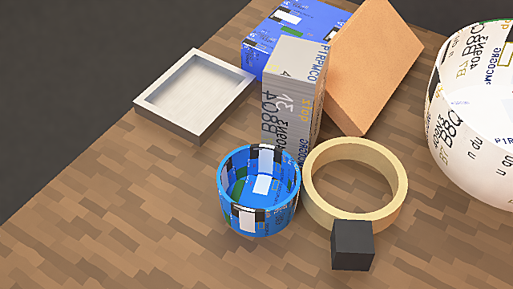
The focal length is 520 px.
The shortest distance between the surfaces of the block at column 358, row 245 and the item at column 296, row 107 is 0.074 m.
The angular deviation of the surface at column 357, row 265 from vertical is 0 deg.
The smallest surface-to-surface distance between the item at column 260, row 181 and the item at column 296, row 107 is 0.017 m.
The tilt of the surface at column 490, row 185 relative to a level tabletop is 81 deg.
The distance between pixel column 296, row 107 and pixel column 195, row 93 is 0.149 m.
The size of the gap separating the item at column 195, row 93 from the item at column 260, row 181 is 0.053 m.
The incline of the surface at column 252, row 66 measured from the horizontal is 90 deg.
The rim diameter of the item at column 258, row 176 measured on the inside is 0.063 m.
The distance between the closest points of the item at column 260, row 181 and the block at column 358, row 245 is 0.035 m.
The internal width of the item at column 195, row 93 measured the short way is 0.068 m.
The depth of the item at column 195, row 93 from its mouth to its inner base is 0.009 m.
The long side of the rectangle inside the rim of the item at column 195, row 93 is 0.084 m.
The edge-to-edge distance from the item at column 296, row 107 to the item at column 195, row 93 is 0.044 m.
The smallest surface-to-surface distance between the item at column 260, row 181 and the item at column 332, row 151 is 0.005 m.
